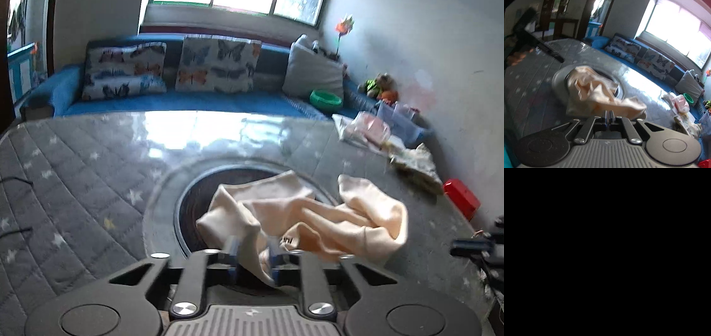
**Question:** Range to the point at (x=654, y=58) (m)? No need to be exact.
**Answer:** 1.6 meters.

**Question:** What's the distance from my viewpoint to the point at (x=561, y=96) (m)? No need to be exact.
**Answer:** 0.3 meters.

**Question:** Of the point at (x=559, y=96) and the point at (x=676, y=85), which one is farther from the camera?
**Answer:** The point at (x=676, y=85).

